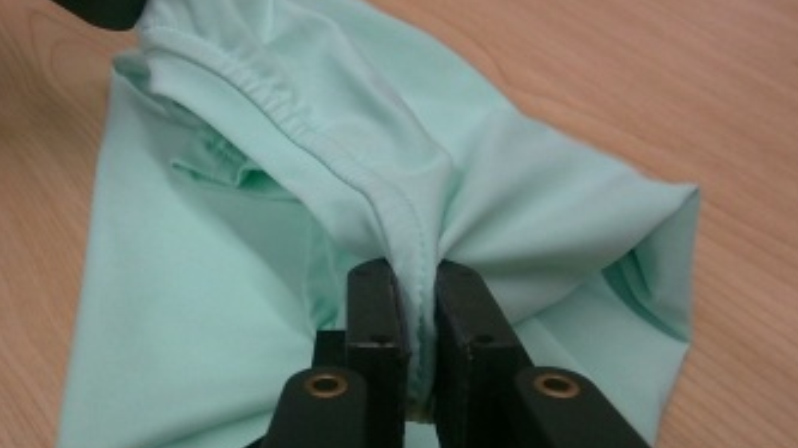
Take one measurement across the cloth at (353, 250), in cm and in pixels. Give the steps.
Physical span ≈ 17.7 cm
Endpoints: (89, 235), (687, 270)
Span in the image = √((687 - 89)² + (270 - 235)²) = 599 px
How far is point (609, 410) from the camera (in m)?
0.065
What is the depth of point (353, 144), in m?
0.133
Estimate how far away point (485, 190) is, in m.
0.119
